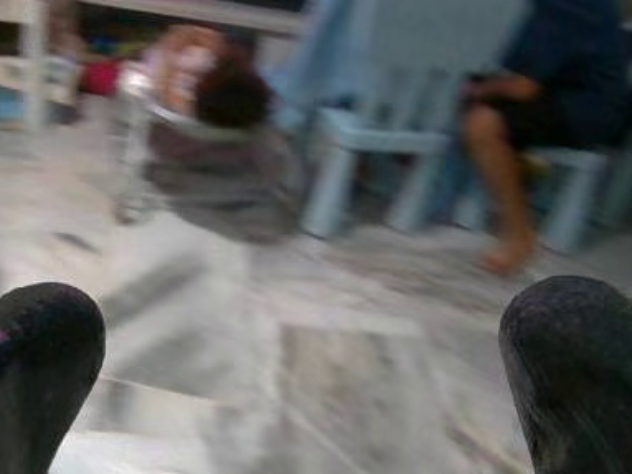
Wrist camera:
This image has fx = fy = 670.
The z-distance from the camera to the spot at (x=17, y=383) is 2.8 inches.
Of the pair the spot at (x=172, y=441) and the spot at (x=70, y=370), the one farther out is the spot at (x=172, y=441).
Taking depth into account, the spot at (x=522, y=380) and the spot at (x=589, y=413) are 0.7 inches apart.
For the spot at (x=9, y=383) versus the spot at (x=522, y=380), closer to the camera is the spot at (x=9, y=383).
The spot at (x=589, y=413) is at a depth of 3.2 inches.
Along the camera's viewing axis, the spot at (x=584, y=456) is 3.2 inches out.
